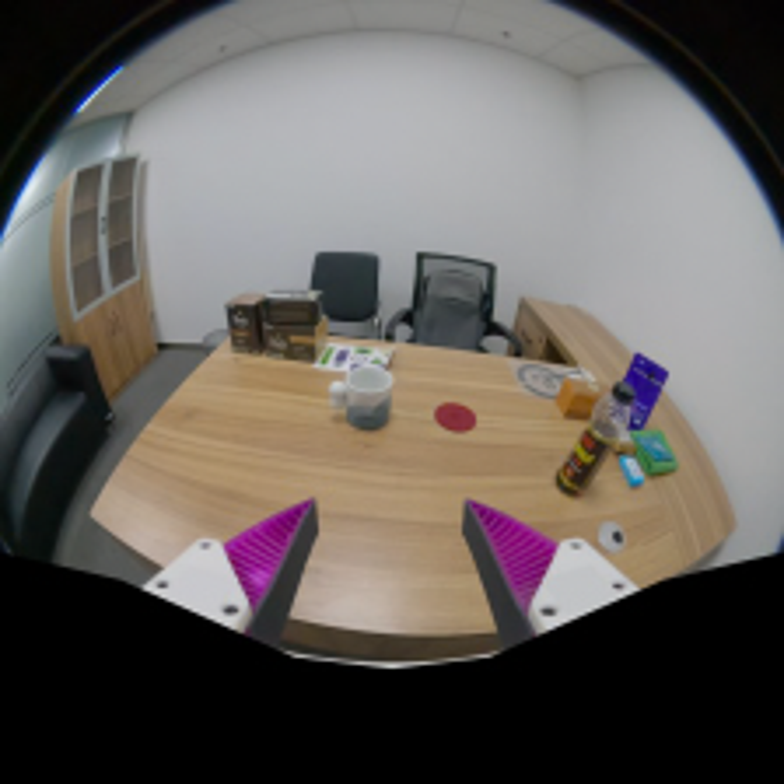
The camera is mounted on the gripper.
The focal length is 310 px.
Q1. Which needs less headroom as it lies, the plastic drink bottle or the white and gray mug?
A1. The white and gray mug.

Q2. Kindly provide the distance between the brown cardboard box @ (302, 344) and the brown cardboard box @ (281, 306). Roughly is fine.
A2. 11 cm.

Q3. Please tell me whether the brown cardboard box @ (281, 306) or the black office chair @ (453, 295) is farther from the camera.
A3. The black office chair.

